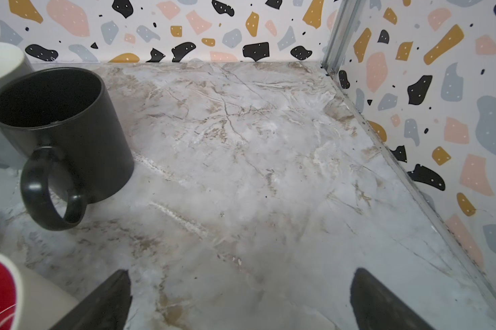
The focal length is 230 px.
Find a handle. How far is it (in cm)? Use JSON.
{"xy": [45, 158], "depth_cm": 16.6}
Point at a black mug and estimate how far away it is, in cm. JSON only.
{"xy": [52, 112], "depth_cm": 22.0}
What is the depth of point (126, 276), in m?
0.091
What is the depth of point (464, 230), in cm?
27.6
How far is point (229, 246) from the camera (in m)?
0.213
